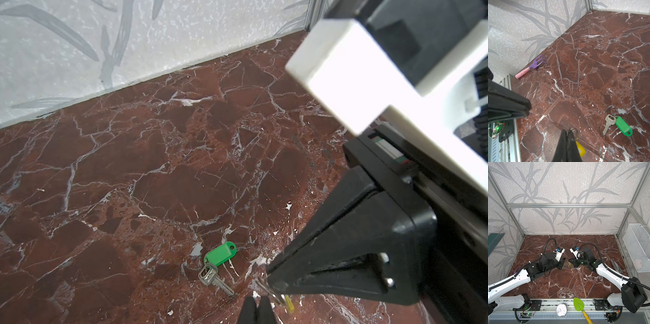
> distance gripper fingertips→the green-tagged key at x=219, y=258?
A: 18cm B: 25cm
B
